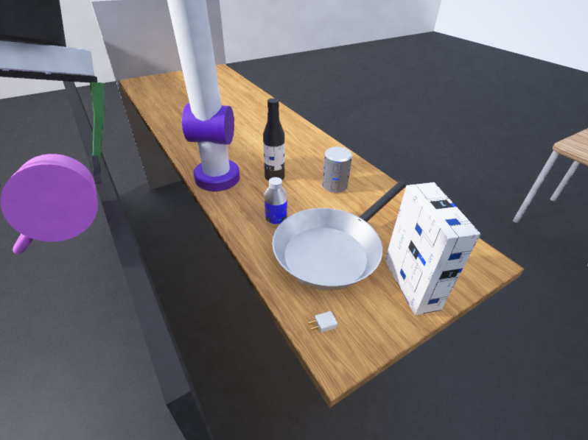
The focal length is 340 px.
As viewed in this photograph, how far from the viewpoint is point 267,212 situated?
823mm

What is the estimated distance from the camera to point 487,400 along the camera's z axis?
1.15 metres

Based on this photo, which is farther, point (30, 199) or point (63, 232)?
point (63, 232)

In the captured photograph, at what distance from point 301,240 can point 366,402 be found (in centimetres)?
68.9

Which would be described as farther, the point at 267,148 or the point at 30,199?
the point at 267,148

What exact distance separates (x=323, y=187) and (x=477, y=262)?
42.9 centimetres

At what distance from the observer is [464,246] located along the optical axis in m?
0.55

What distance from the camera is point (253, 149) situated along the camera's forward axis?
113.8cm

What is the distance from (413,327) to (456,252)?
0.18 metres

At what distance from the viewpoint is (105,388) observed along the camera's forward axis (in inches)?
45.50

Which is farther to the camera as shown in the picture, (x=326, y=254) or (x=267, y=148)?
(x=267, y=148)

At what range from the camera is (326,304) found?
0.68m

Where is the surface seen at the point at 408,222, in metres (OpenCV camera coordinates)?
(0.216, 0.005, 0.642)

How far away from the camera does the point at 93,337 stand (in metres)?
1.30

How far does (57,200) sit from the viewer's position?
1.175 ft

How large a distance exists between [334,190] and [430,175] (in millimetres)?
1475

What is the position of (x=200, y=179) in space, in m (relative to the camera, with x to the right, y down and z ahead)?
(-0.257, -0.113, 0.941)

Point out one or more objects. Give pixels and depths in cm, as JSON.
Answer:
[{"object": "box", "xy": [429, 247], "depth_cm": 58.3}, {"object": "can", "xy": [337, 169], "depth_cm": 90.6}, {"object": "bottle", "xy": [274, 143], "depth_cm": 91.5}, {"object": "mug", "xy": [49, 200], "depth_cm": 35.5}]
